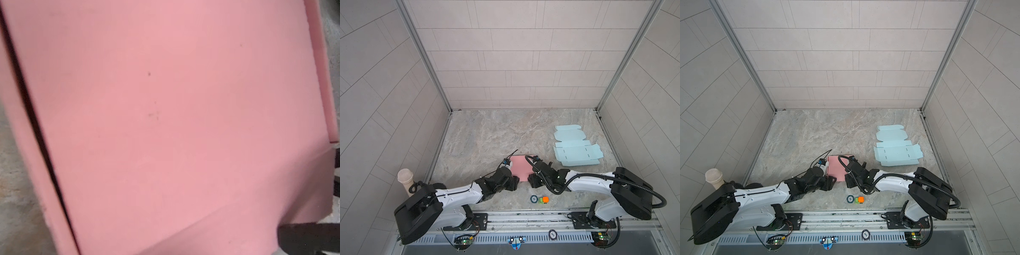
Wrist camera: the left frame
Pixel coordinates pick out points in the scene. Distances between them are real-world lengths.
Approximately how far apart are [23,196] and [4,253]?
2.3 centimetres

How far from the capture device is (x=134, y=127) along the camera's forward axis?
85mm

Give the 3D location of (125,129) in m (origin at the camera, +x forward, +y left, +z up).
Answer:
(0.083, 0.016, -0.001)

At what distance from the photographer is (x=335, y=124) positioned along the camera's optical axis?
0.145 meters

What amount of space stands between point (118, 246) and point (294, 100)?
0.112 metres

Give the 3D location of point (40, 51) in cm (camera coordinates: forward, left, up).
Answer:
(7.1, 3.9, 2.1)

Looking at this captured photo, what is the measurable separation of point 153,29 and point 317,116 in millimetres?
106

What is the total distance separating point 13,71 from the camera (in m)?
0.068

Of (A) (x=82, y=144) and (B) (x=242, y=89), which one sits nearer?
(A) (x=82, y=144)

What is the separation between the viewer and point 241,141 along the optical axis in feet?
0.364

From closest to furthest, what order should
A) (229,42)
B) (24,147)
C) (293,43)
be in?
(24,147), (229,42), (293,43)

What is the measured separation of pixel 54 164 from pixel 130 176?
0.026m

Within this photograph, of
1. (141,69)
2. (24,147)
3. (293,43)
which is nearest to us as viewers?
(24,147)

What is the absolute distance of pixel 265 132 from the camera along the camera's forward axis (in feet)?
0.391

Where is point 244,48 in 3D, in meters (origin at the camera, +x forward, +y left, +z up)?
(0.116, -0.033, 0.033)

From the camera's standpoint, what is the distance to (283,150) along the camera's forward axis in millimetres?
125

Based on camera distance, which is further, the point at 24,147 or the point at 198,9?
the point at 198,9

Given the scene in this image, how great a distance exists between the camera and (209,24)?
0.350ft

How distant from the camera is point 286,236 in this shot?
11.8cm

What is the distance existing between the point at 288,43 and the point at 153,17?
0.078m

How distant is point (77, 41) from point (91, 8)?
0.038 feet

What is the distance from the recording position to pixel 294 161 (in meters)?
0.130

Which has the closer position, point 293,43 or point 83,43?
point 83,43
